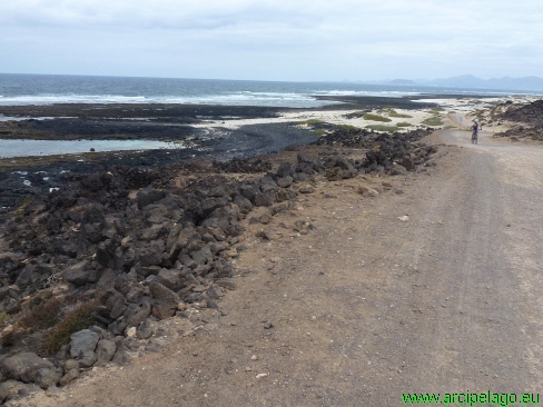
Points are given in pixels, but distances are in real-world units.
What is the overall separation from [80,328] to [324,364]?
3.60 metres

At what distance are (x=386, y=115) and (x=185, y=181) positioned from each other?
3924cm

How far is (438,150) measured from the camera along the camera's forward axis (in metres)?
21.4

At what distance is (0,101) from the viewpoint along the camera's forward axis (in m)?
79.2

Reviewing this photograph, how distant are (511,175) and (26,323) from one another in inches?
546

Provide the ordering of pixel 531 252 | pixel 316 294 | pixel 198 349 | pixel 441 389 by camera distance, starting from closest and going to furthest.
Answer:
pixel 441 389 → pixel 198 349 → pixel 316 294 → pixel 531 252

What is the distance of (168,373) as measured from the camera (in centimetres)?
540

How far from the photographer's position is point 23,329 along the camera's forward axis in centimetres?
777

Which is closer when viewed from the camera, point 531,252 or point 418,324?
point 418,324

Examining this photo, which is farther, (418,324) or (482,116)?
(482,116)

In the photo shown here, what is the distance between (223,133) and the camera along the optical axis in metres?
45.0

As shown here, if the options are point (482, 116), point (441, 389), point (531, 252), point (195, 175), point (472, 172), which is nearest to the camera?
point (441, 389)

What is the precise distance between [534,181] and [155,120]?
158ft

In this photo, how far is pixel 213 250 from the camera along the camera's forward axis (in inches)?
345

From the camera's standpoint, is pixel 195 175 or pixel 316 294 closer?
pixel 316 294

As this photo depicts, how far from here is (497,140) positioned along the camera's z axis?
26.8 m

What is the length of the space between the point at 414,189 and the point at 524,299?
6624mm

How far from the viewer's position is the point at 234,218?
10044 millimetres

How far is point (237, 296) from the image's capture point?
7.14 metres

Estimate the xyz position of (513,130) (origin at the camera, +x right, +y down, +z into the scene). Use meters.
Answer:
(14.59, -4.40, 29.83)

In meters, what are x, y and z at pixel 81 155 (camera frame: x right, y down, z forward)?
(-12.41, -3.17, 31.90)

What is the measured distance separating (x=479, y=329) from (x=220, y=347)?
10.3ft

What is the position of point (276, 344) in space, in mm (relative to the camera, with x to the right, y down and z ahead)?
(58, 1677, 5849)
